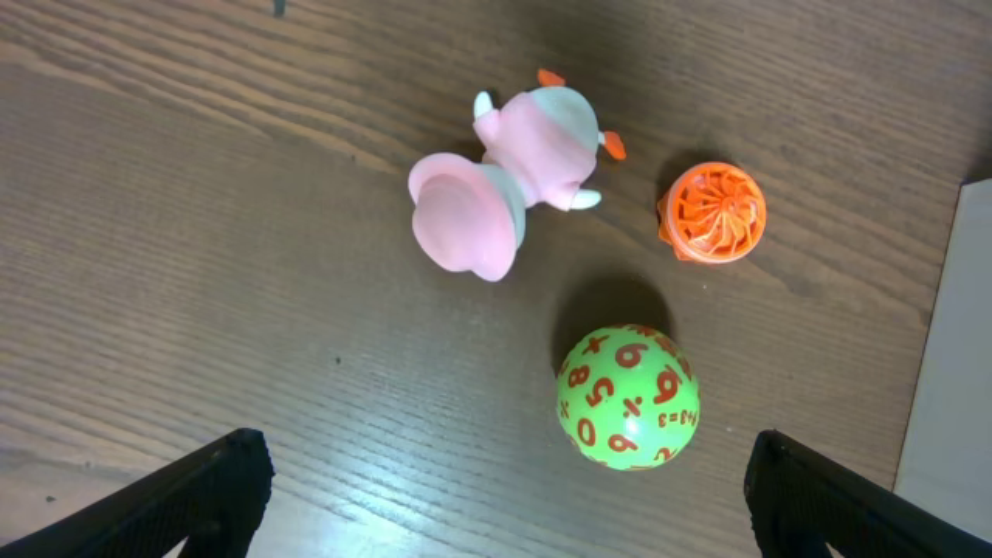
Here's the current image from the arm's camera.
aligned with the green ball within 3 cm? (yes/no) no
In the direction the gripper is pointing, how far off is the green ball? 9.8 cm
